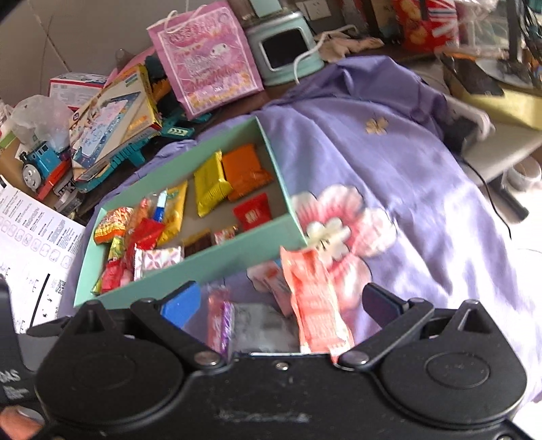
From the lens, the glossy orange-pink packet at 313,297 is about 0.209 meters away.
In this image, the depth of the surface at 366,176 is roughly 0.314 meters.
In terms of distance to the camera, between the surface at 384,397 and the surface at 147,38 the larger belongs to the surface at 147,38.
In camera coordinates, the surface at 164,152 has a depth of 0.545 meters.
Seen from the camera, the surface at 335,210 lies at a depth of 0.301 meters.
Looking through the camera, the surface at 331,234 is about 0.279 meters away.
The distance from the surface at 384,397 to the glossy orange-pink packet at 313,297 is 0.170 meters.
